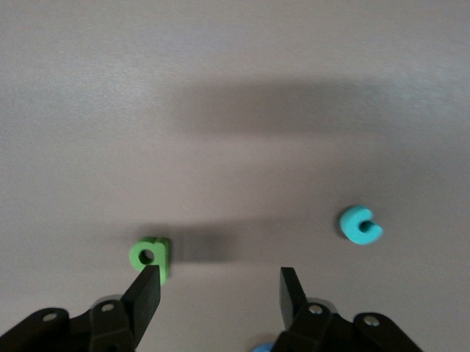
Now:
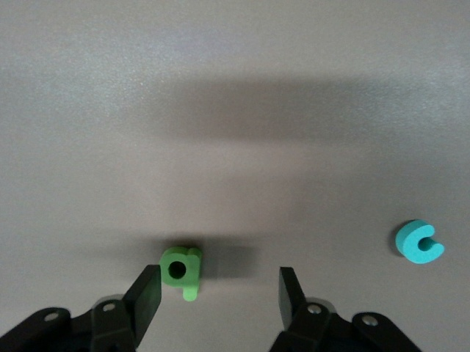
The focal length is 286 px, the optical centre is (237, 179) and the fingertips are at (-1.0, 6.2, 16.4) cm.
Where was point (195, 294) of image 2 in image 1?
[164, 278]
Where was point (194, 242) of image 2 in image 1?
[169, 231]
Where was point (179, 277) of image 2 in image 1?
[148, 263]
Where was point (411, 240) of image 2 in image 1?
[353, 223]
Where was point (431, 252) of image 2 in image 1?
[371, 234]
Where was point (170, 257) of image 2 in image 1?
[139, 245]
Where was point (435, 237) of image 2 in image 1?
[374, 220]
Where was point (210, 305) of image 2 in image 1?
[180, 287]
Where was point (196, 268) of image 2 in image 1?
[163, 254]
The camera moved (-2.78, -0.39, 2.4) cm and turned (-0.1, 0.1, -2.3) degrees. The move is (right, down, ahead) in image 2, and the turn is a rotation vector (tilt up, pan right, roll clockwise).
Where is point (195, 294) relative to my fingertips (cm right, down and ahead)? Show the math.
Same point in image 1: (164, 278)
Lens distortion: small
Corrected for the turn = (164, 278) rotated by (0.1, -0.1, 2.3) degrees = (160, 274)
Disparity in x = 160 − 195 = -35 px
Pixels from centre = 160 − 237 = -77 px
Depth = (focal length × move right − pixels from centre × move ahead) ÷ disparity = (286 × (-2.78) − (-77) × 2.4) ÷ (-35) = (-795.08 − (-184.8)) ÷ (-35) = -610.28 ÷ (-35) = 17.4 cm
Right of the camera = (x − centre x) × depth ÷ focal length = (195 − 237) × 17.4 ÷ 286 = -2.6 cm
Down from the camera = (y − centre y) × depth ÷ focal length = (294 − 179) × 17.4 ÷ 286 = 7.0 cm
Offset = (right, down, depth) − fingertips = (-2.6, 7.0, 17.4) − (-1.0, 6.2, 16.4) = (-1.6, 0.8, 1.0) cm
Between the fingers? maybe
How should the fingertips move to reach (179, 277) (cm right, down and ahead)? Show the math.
Same point in image 1: (148, 263)
Lens distortion: small
Corrected for the turn = (148, 263) rotated by (0.1, -0.1, 2.3) degrees = (144, 259)
Disparity in x = 144 − 179 = -35 px
Pixels from centre = 144 − 237 = -93 px
Depth = (focal length × move right − pixels from centre × move ahead) ÷ disparity = (286 × (-2.78) − (-93) × 2.4) ÷ (-35) = (-795.08 − (-223.2)) ÷ (-35) = -571.88 ÷ (-35) = 16.3 cm
Right of the camera = (x − centre x) × depth ÷ focal length = (179 − 237) × 16.3 ÷ 286 = -3.3 cm
Down from the camera = (y − centre y) × depth ÷ focal length = (277 − 179) × 16.3 ÷ 286 = 5.6 cm
Offset = (right, down, depth) − fingertips = (-3.3, 5.6, 16.3) − (-1.0, 6.2, 16.4) = (-2.3, -0.6, -0.1) cm
Between the fingers? maybe
